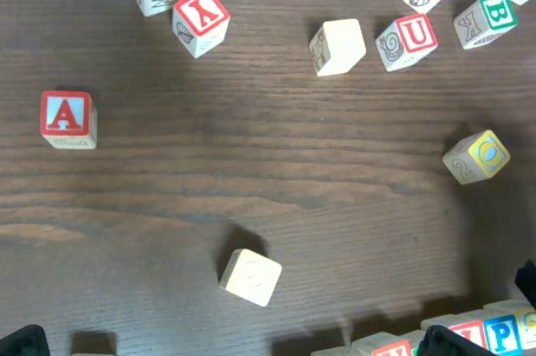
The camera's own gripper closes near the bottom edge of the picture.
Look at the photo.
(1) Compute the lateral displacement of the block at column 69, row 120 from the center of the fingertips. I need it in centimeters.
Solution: left by 10.3
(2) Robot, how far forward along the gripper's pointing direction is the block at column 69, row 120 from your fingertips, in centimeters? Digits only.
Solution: 17.6
